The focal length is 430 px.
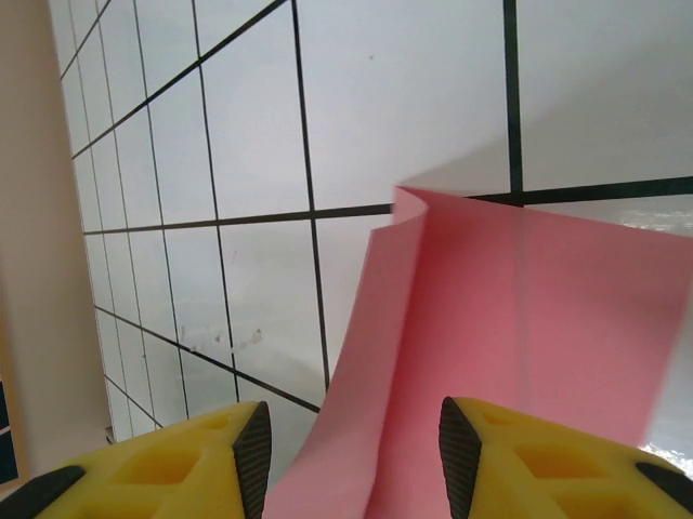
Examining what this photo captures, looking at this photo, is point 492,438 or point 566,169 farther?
point 566,169

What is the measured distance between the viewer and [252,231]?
244mm

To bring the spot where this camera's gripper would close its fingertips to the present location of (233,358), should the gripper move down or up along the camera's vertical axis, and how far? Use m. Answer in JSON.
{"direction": "down", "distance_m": 0.029}

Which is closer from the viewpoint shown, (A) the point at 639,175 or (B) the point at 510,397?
(A) the point at 639,175

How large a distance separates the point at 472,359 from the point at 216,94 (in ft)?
0.689

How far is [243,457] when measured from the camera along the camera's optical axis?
2.97 inches

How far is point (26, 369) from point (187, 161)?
48.3cm

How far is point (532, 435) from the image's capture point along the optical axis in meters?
0.071

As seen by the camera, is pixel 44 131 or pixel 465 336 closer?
pixel 465 336

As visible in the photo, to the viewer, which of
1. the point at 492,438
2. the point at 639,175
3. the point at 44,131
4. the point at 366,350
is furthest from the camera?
the point at 44,131

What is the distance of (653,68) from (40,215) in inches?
27.00

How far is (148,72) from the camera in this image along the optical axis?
0.328 m

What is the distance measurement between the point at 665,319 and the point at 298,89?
0.166 meters

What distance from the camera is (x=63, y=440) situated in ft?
2.007

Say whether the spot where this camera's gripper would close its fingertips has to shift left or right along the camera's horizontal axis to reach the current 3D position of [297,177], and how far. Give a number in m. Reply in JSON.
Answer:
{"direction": "left", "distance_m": 0.026}

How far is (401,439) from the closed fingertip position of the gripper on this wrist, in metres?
0.096

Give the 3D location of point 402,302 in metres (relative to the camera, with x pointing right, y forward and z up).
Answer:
(0.022, 0.167, -0.015)

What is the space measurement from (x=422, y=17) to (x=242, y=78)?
0.121m

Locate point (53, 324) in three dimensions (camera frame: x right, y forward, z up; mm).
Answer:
(-410, 594, -85)

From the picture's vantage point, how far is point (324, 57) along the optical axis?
18.1cm

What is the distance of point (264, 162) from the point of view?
226 millimetres

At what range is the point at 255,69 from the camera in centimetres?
22.0

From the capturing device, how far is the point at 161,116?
0.320 metres

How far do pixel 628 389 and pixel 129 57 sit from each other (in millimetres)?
410

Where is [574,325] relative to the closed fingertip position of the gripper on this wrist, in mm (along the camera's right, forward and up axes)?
(63, 27, 17)

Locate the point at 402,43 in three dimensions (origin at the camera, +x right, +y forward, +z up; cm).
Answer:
(2.0, 15.0, 7.8)

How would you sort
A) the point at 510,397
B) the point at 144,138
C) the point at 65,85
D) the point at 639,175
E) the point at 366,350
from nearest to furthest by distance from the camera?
the point at 639,175 < the point at 510,397 < the point at 366,350 < the point at 144,138 < the point at 65,85
